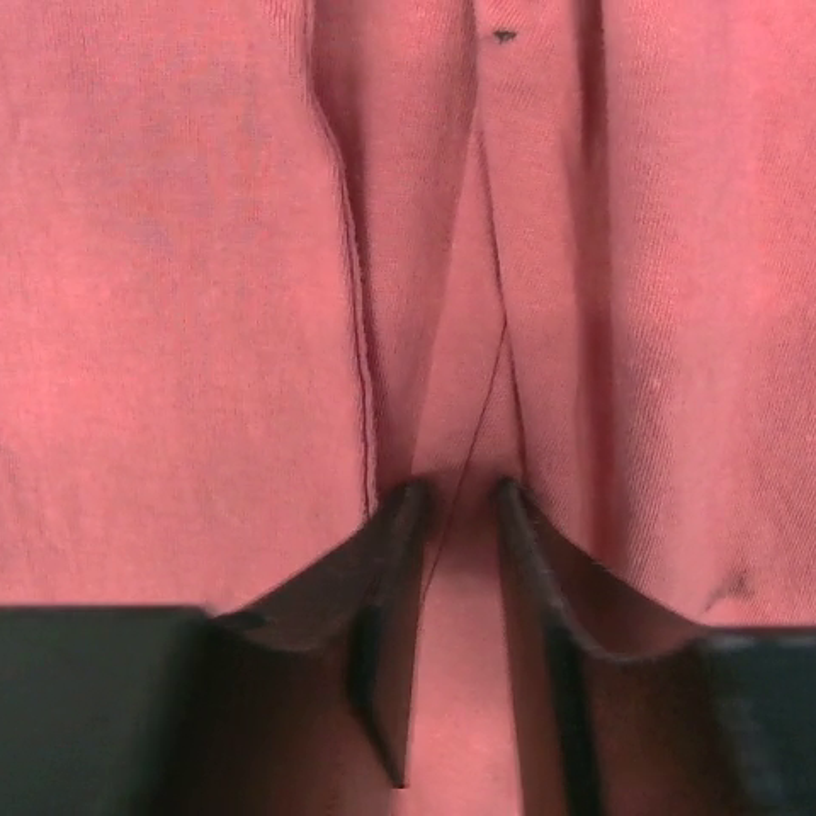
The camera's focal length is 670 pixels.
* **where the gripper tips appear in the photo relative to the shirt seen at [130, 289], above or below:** below
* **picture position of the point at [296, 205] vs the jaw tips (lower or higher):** higher
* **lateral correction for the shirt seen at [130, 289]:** left by 6.9 cm
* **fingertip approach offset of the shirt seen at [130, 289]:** 2.7 cm
